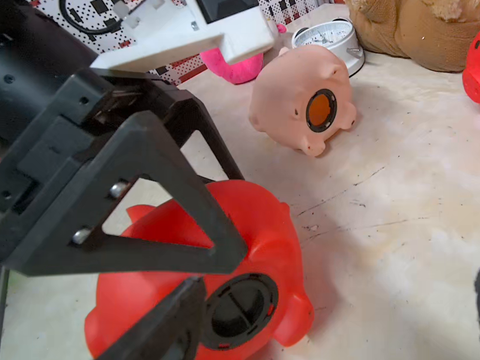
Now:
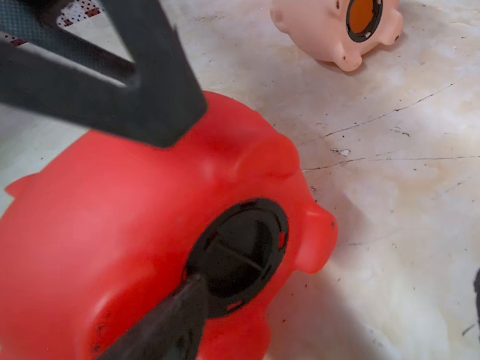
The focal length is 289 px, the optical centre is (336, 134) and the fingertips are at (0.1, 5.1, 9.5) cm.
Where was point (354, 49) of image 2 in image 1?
[317, 138]
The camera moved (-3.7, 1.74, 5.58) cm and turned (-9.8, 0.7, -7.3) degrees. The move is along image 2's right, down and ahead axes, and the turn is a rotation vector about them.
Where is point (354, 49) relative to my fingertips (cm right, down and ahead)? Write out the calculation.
In image 1: (317, 138)
Lens distortion: small
With the camera's turn undone = (317, 138) rotated by (9.8, -0.7, 7.3) degrees = (316, 86)
Shift in x = 316 − 354 = -38 px
Pixels from centre = 316 − 336 = -20 px
Depth = (focal length × move right − pixels from centre × move ahead) ÷ shift = (289 × (-3.7) − (-20) × 5.58) ÷ (-38) = (-1069.3 − (-111.6)) ÷ (-38) = -957.7 ÷ (-38) = 25.2 cm
Right of the camera ≈ 1.6 cm
Down from the camera ≈ -7.0 cm
Offset = (right, down, depth) − fingertips = (1.6, -7.0, 25.2) − (0.1, 5.1, 9.5) = (1.5, -12.1, 15.7) cm
If I closed now, would that point be between the fingertips? no
